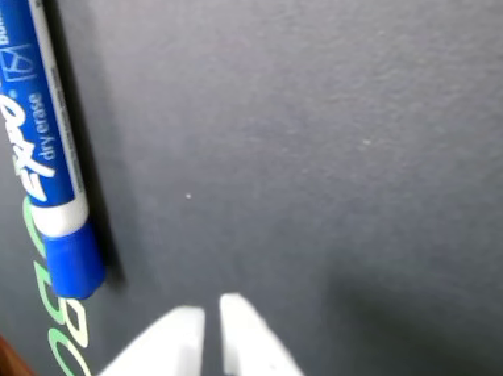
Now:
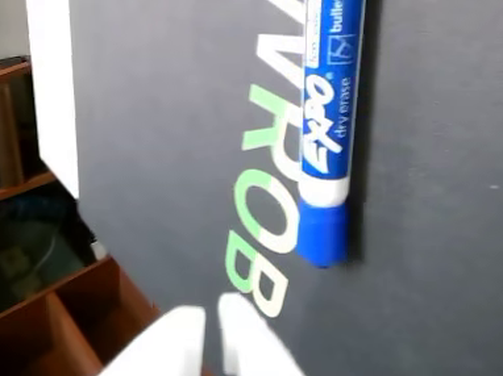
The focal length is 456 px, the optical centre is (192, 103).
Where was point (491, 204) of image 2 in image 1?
[191, 214]
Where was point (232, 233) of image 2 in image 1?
[36, 264]
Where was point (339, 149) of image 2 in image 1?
[51, 172]
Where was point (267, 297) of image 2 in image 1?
[77, 327]
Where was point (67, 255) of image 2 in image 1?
hidden
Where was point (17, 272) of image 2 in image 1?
out of view
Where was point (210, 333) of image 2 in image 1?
[51, 367]
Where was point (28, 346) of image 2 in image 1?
out of view
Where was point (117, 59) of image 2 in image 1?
out of view
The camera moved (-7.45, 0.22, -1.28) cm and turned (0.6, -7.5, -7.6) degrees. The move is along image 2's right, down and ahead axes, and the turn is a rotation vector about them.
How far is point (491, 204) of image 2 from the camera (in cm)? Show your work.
In image 1: (191, 214)
Lens distortion: small
With the camera's turn undone = (191, 214) rotated by (-0.6, 7.5, 7.6) degrees = (236, 223)
Shift in x = 236 - 491 = -255 px
Pixels from centre = 236 - 192 = 44 px
Depth = (focal length * move right - pixels from centre * move ahead) / shift = (456 * (-7.45) - 44 * (-1.28)) / (-255) = (-3397.2 - (-56.32)) / (-255) = -3340.88 / (-255) = 13.1 cm
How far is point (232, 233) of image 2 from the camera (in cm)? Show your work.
In image 1: (36, 264)
Lens distortion: small
With the camera's turn undone = (36, 264) rotated by (-0.6, 7.5, 7.6) degrees = (80, 246)
Shift in x = 80 - 232 = -152 px
Pixels from centre = 80 - 192 = -112 px
Depth = (focal length * move right - pixels from centre * move ahead) / shift = (456 * (-7.45) - (-112) * (-1.28)) / (-152) = (-3397.2 - 143.36) / (-152) = -3540.56 / (-152) = 23.3 cm
